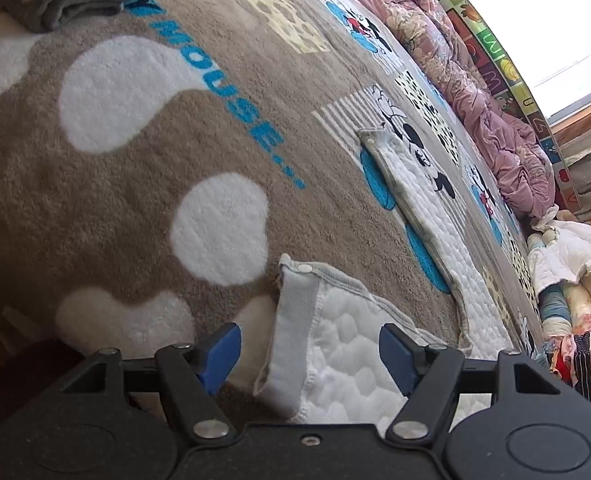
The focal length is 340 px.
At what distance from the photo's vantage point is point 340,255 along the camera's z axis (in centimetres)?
25.9

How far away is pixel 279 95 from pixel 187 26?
112 mm

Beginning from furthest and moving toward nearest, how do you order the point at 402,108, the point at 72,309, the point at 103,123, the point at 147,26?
the point at 402,108, the point at 147,26, the point at 103,123, the point at 72,309

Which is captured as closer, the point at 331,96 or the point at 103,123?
the point at 103,123

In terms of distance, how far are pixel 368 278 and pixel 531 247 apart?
1.43 meters

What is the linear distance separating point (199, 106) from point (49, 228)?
134 mm

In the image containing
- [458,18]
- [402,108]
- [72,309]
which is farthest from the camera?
[458,18]

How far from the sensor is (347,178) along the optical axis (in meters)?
0.31

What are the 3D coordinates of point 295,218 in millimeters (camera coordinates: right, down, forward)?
(0, -15, 238)

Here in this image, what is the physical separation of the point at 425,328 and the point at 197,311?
0.773 ft

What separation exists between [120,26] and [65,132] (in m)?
0.12

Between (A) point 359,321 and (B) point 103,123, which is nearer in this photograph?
(B) point 103,123

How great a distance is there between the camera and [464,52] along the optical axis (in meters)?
1.34

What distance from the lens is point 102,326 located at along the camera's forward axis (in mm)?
132

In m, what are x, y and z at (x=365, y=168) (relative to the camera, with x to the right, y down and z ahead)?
(0.076, -0.077, 0.354)

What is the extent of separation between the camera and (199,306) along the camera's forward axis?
0.538 feet

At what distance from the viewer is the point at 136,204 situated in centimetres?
16.0

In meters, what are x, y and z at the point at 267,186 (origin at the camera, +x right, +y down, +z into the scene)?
(-0.019, -0.037, 0.233)

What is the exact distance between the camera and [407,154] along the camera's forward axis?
1.472 feet

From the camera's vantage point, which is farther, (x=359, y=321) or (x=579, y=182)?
(x=579, y=182)

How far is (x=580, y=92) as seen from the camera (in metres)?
1.29

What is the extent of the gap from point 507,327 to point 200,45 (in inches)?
26.48

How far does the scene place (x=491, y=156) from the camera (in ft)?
4.37
